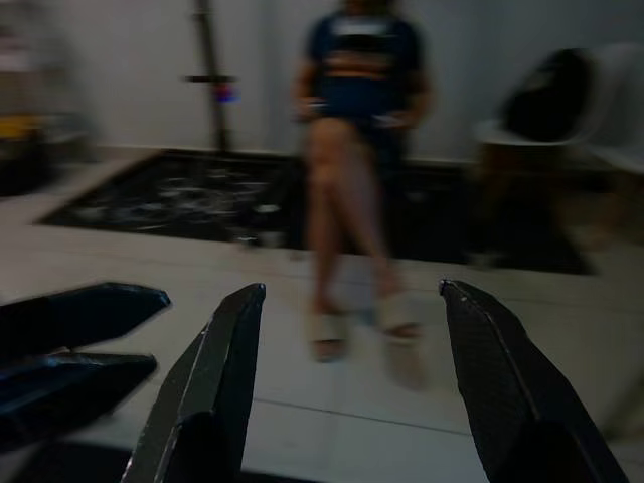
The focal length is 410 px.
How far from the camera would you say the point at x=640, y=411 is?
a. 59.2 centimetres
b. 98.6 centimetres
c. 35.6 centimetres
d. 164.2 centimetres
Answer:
b
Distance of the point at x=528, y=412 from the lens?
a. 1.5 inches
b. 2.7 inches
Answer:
b
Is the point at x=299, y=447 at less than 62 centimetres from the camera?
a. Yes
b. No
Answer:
b
